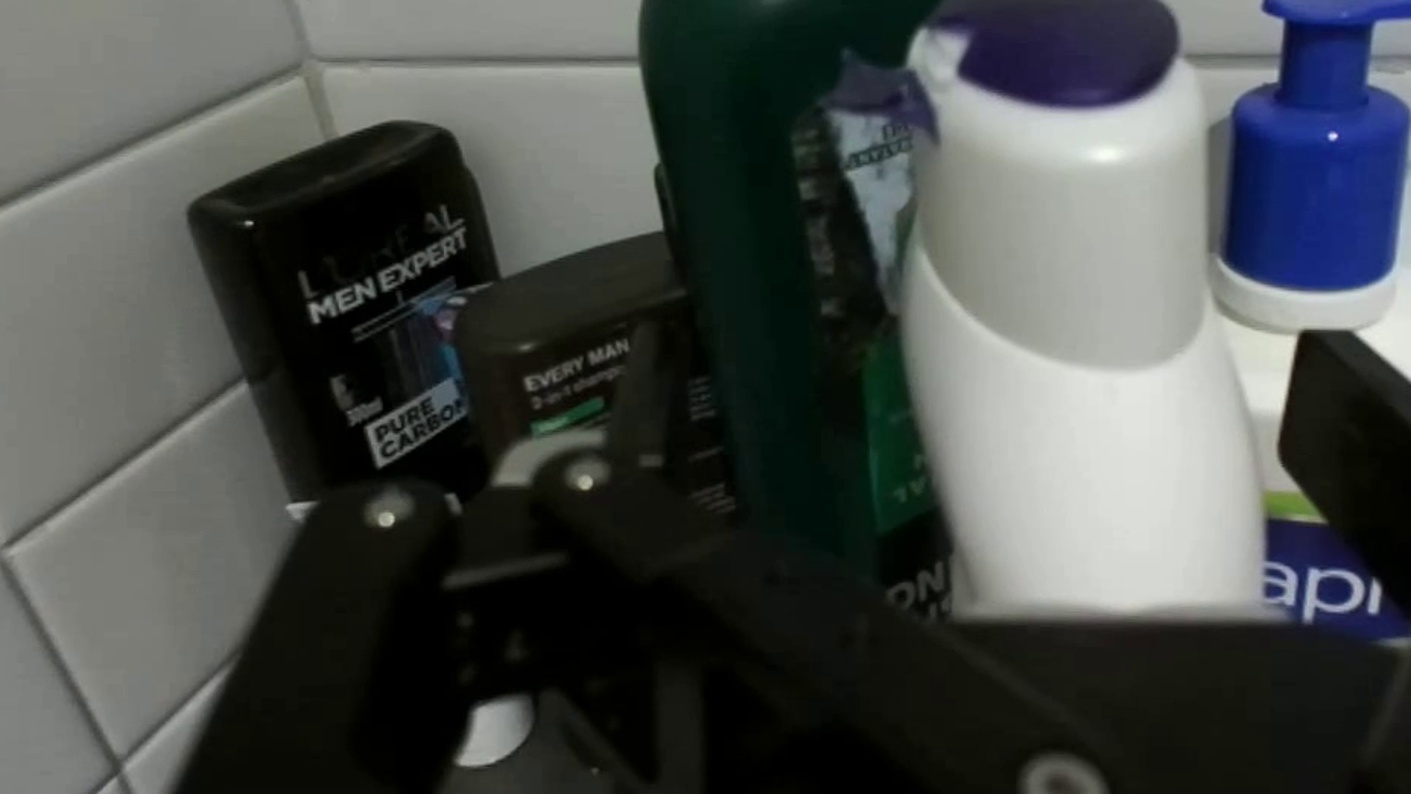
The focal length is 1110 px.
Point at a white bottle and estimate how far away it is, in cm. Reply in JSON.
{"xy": [1071, 379], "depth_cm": 11.7}
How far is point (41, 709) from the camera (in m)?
0.270
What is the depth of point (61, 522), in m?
0.271
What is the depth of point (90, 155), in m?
0.271
